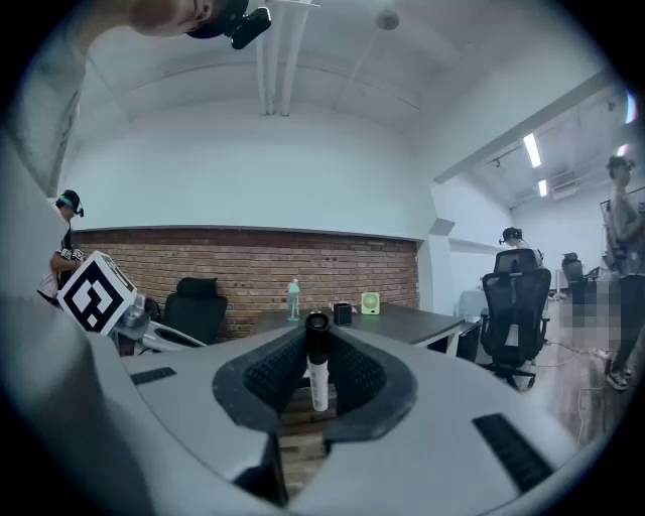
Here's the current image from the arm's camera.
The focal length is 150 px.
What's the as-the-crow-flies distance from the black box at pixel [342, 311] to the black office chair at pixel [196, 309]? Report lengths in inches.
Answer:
39.5 inches
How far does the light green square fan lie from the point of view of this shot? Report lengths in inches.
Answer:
42.6 inches
